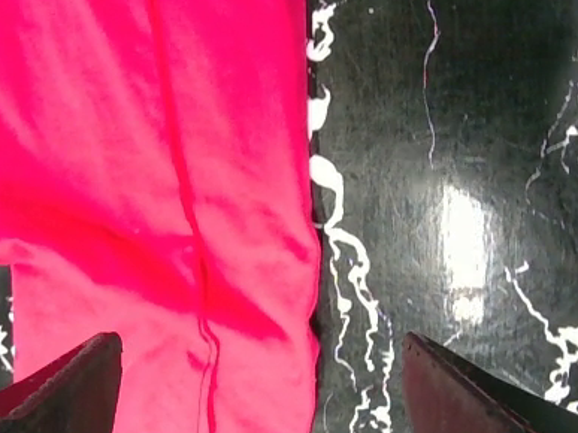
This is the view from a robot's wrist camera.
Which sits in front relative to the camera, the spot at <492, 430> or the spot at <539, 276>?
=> the spot at <492, 430>
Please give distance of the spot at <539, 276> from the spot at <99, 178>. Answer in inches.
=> about 8.7 in
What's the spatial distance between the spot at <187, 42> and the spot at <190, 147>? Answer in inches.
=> about 1.9 in
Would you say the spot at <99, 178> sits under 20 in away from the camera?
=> yes
